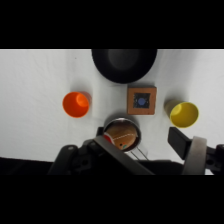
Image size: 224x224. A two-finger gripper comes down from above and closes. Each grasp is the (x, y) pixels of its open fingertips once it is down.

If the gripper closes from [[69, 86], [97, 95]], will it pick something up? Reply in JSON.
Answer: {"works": false, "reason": "slips"}

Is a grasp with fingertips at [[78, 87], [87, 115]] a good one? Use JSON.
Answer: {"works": true}

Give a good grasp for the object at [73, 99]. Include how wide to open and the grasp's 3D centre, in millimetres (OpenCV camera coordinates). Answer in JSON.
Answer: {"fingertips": [[69, 91], [87, 114]], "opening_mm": 90, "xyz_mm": [-106, -34, 385]}

